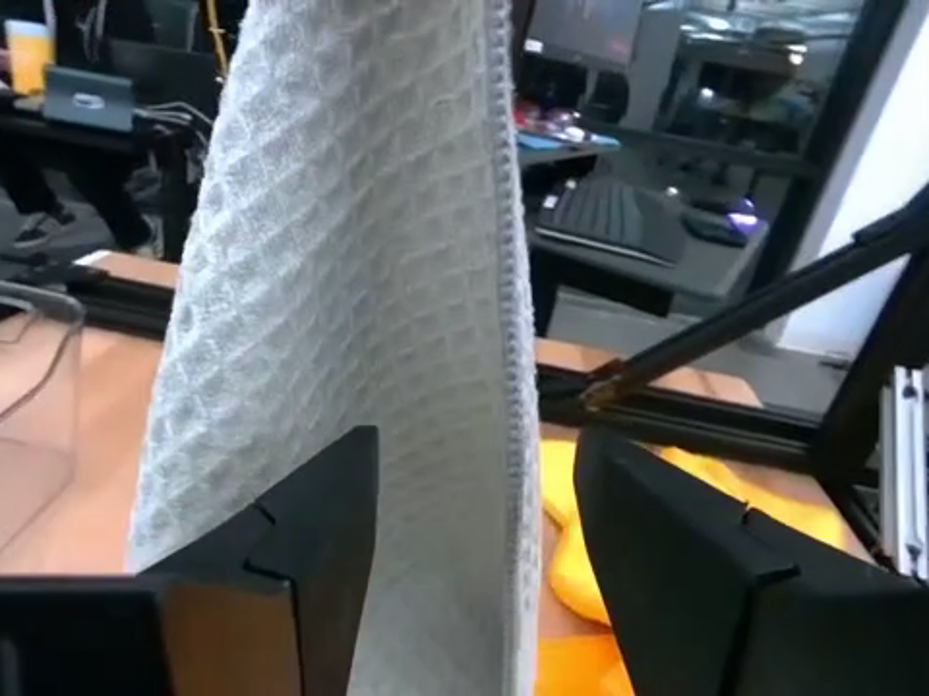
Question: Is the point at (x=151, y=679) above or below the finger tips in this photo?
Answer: below

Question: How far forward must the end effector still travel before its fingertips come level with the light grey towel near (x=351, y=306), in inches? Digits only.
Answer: 0.6

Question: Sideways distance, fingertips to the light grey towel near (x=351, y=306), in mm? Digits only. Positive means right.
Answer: -23

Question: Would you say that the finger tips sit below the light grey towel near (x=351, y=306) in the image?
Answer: yes

